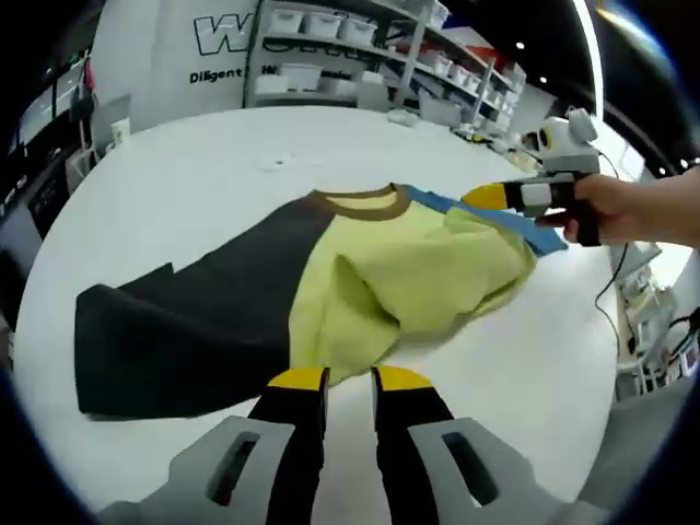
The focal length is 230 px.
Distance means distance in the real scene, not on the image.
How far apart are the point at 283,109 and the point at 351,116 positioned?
0.808ft

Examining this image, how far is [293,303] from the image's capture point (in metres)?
0.16

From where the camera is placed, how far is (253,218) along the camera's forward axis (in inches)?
8.65

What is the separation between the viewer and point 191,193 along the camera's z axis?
234mm

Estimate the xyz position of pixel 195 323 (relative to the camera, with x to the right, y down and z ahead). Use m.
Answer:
(-0.107, 0.042, 0.126)

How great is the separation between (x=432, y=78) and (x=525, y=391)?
3682 mm

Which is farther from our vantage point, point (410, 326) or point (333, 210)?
point (333, 210)

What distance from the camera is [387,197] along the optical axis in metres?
0.29

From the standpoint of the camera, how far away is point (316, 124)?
54.5 centimetres

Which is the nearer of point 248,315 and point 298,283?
point 248,315

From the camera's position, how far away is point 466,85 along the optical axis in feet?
7.21

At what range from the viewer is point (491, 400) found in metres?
0.13

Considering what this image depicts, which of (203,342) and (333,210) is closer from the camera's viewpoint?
(203,342)

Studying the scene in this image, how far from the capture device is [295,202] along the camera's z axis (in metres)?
0.24

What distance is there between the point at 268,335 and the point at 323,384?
6.5cm

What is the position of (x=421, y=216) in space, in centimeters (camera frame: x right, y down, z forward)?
(8.4, -5.7, 28.0)

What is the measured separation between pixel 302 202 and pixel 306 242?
6.6 cm

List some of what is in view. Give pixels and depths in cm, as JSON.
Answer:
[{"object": "white table", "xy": [219, 164], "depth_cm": 29.7}, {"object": "shirt", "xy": [328, 295], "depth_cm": 16.9}, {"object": "brown collar", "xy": [356, 202], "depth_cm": 26.9}]
